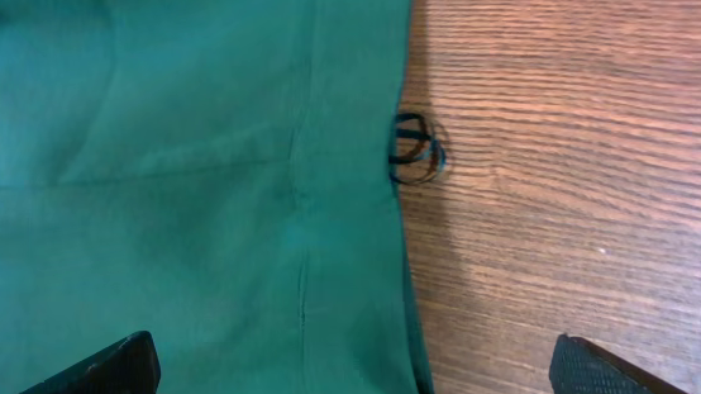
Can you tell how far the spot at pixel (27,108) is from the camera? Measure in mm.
224mm.
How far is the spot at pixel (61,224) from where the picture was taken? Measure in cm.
21.7cm.
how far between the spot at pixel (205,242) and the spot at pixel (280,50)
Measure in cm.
9.2cm.
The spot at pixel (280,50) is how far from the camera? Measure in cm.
17.6cm.
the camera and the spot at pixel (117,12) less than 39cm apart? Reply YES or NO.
YES.
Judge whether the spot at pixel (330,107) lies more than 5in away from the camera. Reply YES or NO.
YES.
